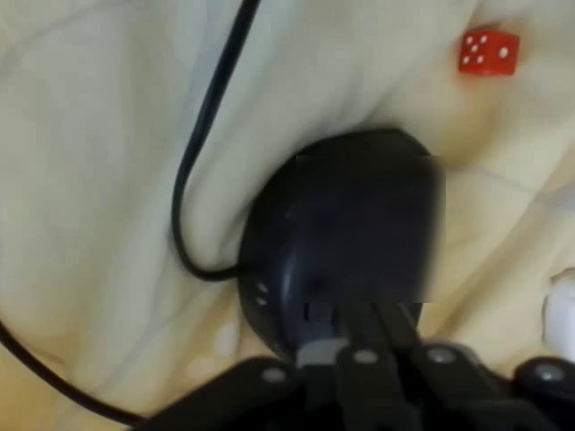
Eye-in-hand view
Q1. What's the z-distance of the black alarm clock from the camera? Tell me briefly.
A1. Approximately 221 millimeters.

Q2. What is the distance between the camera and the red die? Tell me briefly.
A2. It's about 241 millimeters away.

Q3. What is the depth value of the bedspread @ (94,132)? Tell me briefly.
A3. It's about 215 millimeters away.

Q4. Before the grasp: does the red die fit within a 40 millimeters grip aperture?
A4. yes

